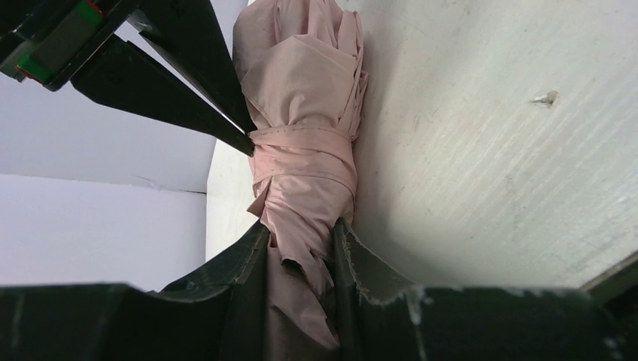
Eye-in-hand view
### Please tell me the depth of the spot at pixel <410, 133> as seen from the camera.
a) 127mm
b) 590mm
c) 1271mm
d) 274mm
a

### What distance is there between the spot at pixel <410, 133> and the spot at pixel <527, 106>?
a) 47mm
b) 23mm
a

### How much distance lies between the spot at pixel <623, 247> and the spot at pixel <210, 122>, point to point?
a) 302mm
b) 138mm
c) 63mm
b

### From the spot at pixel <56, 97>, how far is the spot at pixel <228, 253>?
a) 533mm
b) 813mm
b

